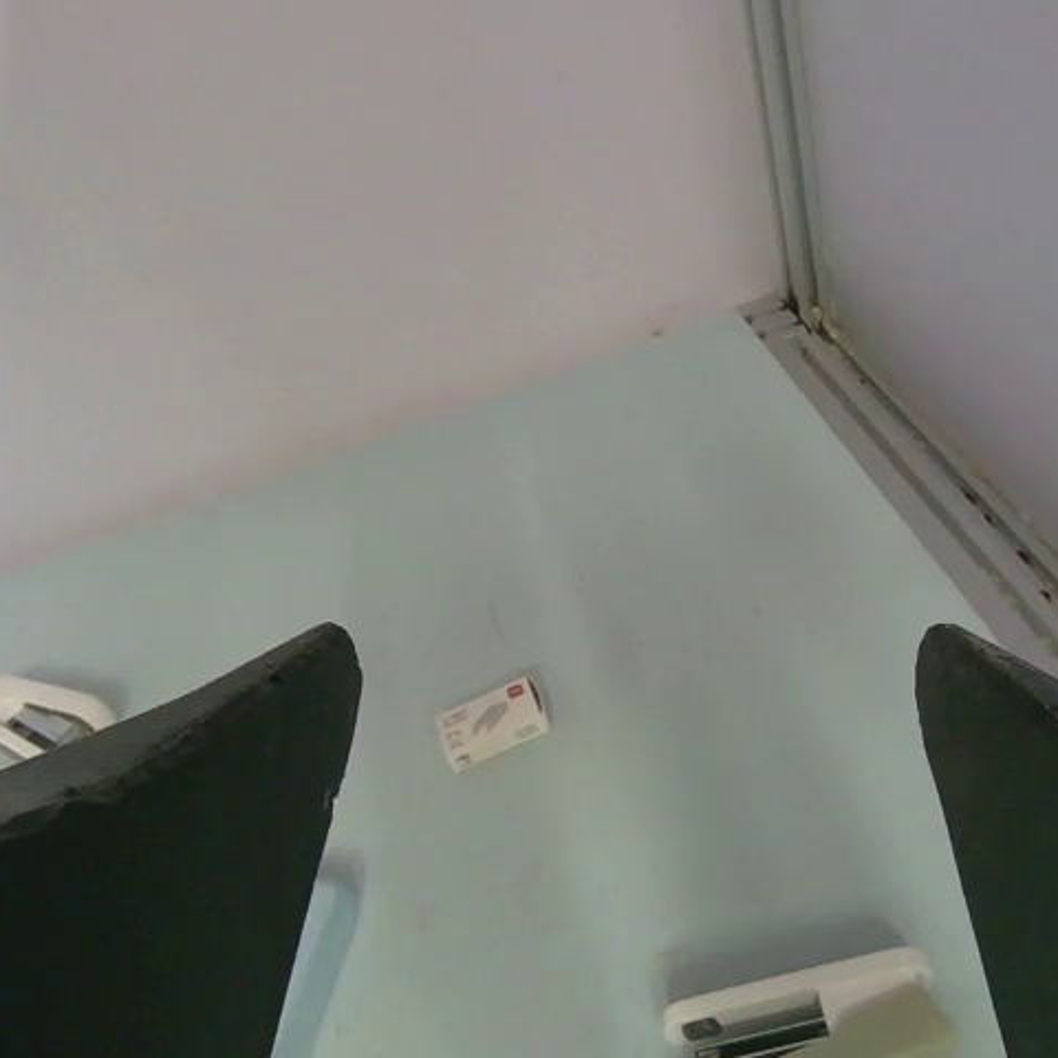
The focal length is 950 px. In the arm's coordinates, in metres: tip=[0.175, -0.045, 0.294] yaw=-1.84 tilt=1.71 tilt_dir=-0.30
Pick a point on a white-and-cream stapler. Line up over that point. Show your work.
White-and-cream stapler: pixel (796, 1019)
Spot straight below the gripper: below the picture
Gap right in the picture ≈ -0.004 m
Gap up in the picture ≈ 0.041 m
Picture right, in the arm's axes = (cos(yaw), sin(yaw)) = (cos(-1.84), sin(-1.84)) = (-0.266, -0.964)
Picture up, in the arm's axes = (-sin(yaw), cos(yaw)) = (0.964, -0.266)
Move = gap right * picture right + gap up * picture up = -0.004 * (-0.266, -0.964) + 0.041 * (0.964, -0.266) = (0.041, -0.007) m
New position = tip + move = (0.175, -0.045) + (0.041, -0.007) = (0.216, -0.052) m
Distance to move = sqrt(0.041^2 + (-0.007)^2) = 0.042 m
Lined up before the move (within 0.02 m)? 0.042 >= 0.02, so no
